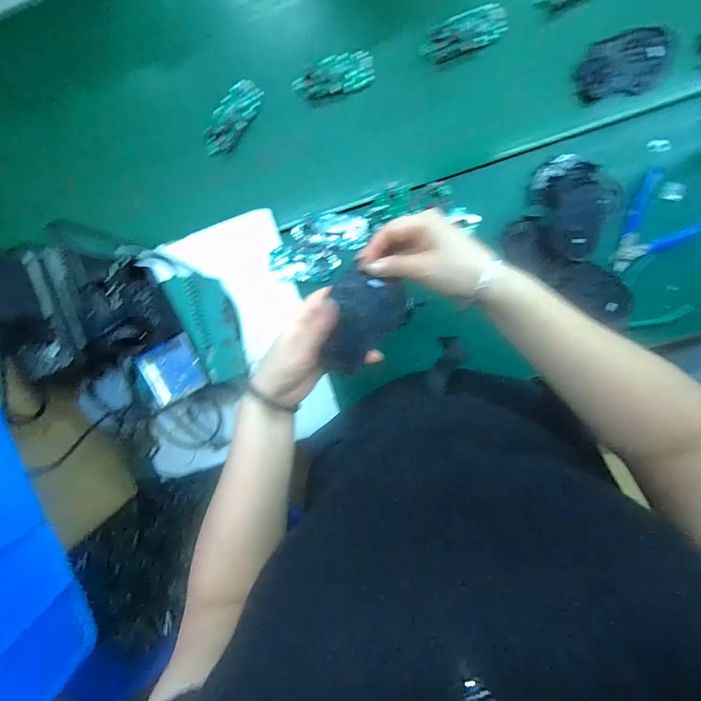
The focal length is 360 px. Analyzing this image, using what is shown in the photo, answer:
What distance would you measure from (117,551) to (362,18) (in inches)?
33.22

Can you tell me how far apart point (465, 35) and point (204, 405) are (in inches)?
24.60

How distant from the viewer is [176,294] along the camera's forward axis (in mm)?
439

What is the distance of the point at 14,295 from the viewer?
422 mm

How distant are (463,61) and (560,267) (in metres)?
0.296

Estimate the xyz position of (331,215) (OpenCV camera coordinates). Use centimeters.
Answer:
(-2.6, -18.7, 49.9)

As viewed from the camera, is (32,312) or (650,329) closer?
(32,312)

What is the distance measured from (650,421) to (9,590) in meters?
0.552

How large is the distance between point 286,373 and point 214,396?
0.915 ft

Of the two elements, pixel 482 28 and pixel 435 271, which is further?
pixel 482 28

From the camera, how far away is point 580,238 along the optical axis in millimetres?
472

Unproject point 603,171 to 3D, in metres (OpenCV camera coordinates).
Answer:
(0.323, -0.227, 0.458)

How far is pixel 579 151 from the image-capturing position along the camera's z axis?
462mm

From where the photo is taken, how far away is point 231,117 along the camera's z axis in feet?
1.634

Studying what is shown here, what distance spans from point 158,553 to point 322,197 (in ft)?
2.081

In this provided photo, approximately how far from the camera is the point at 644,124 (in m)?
0.465

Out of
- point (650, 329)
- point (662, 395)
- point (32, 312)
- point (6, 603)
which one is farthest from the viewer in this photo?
point (650, 329)

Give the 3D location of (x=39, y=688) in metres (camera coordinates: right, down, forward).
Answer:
(-0.279, 0.303, 0.323)

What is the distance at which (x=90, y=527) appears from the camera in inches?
19.88

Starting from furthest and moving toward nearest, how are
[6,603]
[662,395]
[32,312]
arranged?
[32,312] > [6,603] > [662,395]

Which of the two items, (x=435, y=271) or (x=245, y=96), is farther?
(x=245, y=96)

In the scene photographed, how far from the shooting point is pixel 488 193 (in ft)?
1.583

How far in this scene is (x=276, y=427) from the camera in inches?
13.96
